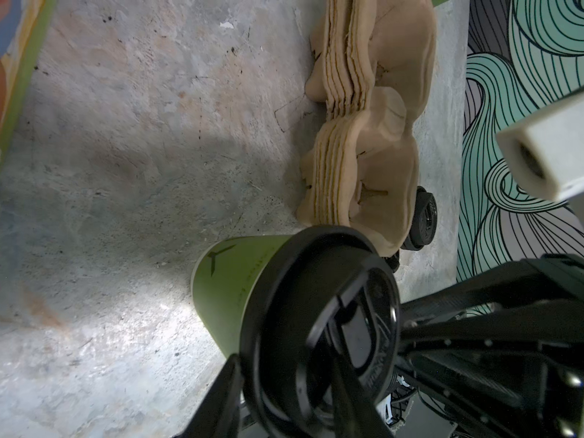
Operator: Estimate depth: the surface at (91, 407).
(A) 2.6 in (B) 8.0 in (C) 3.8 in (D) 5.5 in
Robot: (D) 5.5 in
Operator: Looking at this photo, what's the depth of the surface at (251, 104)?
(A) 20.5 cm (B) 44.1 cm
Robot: (A) 20.5 cm
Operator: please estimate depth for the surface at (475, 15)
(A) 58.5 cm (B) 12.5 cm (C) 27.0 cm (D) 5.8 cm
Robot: (A) 58.5 cm
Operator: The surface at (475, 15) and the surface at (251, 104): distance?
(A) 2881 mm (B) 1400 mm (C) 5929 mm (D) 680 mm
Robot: (D) 680 mm
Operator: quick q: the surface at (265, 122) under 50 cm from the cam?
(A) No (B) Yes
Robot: (B) Yes
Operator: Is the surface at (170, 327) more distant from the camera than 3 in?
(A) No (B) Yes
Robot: (B) Yes
